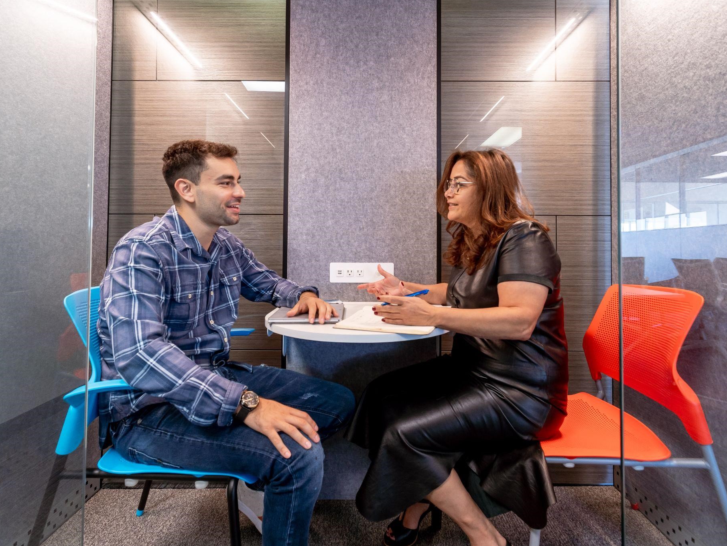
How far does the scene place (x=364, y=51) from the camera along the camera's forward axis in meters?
1.91

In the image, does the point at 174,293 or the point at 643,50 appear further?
the point at 174,293

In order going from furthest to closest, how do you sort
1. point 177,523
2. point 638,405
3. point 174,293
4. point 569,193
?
point 569,193, point 177,523, point 174,293, point 638,405

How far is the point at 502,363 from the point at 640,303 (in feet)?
1.90

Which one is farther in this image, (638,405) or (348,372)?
(348,372)

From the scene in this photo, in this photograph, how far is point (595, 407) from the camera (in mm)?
1450

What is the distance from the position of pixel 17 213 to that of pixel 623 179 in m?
1.16

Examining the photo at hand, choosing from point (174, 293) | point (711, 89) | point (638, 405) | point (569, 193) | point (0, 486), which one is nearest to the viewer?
point (711, 89)

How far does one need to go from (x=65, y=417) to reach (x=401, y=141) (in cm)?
171

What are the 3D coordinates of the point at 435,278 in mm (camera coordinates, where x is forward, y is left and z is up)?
(1908, -377, -27)

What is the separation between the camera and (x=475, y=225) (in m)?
1.56

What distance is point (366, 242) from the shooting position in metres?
1.90

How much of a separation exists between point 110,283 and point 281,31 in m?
1.59

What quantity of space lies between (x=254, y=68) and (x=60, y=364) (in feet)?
5.68

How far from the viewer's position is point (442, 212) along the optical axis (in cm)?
178

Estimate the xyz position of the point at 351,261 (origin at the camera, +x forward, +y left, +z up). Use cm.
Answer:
(191, 6, 6)

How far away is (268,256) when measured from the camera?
6.52 feet

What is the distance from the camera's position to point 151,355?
106 centimetres

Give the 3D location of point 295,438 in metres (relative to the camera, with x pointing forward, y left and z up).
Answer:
(1.04, 0.19, -0.47)

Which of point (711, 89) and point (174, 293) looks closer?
point (711, 89)

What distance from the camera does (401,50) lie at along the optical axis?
191 centimetres

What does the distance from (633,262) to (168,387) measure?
1180 millimetres

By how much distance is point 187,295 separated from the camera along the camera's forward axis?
132cm
